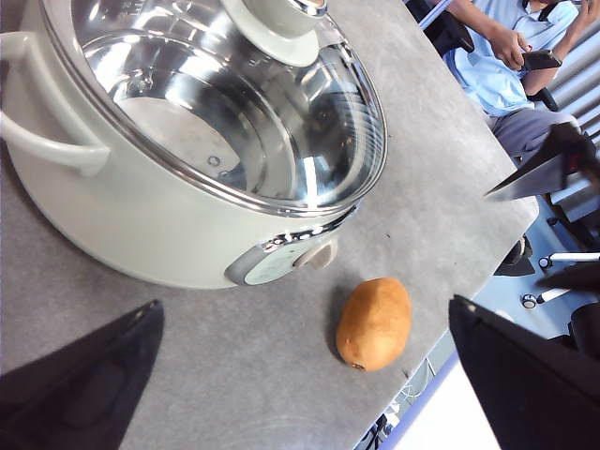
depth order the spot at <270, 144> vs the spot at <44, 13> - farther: the spot at <270, 144>
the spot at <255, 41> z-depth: 23.9 centimeters
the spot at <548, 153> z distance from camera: 38.5 centimeters
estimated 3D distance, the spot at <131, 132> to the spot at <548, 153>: 35.2 centimeters
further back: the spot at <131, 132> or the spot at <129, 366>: the spot at <131, 132>
